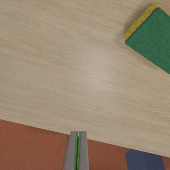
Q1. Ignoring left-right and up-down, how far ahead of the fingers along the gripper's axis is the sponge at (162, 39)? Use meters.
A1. 0.162 m.

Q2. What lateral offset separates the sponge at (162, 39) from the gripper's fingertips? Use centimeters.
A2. Right 11.4 cm.

